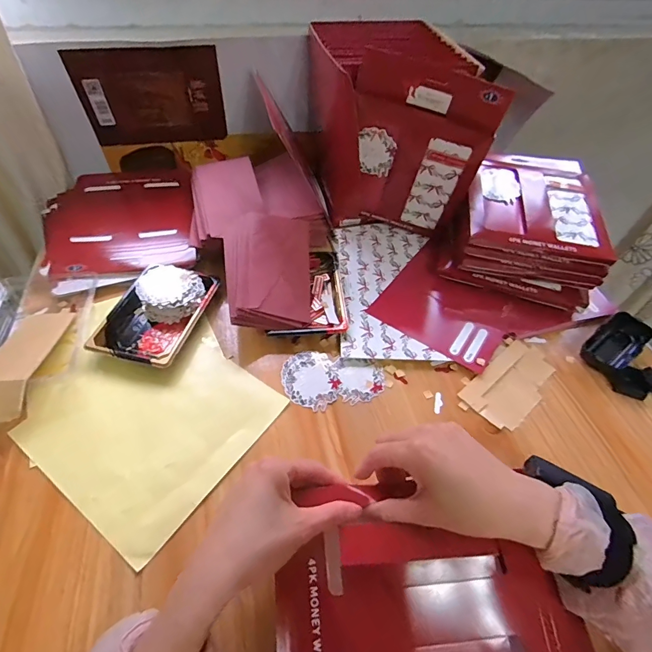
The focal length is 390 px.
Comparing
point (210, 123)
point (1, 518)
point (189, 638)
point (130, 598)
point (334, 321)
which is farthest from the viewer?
point (210, 123)

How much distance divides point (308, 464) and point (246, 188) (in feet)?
1.519

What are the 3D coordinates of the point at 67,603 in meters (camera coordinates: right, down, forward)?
(-0.222, 0.238, 0.332)

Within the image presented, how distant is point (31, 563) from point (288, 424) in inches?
10.33

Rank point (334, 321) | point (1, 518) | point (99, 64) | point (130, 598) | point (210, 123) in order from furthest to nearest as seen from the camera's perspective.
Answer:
point (210, 123), point (99, 64), point (334, 321), point (1, 518), point (130, 598)

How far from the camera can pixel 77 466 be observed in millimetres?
402

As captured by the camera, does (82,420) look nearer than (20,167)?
Yes

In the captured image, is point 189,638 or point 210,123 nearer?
point 189,638

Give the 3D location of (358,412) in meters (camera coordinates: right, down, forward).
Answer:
(0.039, 0.102, 0.458)

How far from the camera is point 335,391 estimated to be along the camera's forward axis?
0.472 m

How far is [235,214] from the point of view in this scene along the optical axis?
1.934ft

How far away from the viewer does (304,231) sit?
0.600m

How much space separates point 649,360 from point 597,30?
31.61 inches

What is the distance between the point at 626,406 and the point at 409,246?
0.366m

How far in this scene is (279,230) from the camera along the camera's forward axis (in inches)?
23.17

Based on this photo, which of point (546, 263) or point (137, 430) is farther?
point (546, 263)

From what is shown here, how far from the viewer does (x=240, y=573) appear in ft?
0.853

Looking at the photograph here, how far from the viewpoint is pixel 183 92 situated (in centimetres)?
68.0

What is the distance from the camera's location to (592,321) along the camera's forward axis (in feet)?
1.858

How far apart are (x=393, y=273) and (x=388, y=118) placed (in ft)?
0.729

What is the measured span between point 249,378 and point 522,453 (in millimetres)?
324

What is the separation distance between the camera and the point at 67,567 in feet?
1.143

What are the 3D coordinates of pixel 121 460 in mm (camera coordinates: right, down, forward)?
(-217, 142, 410)
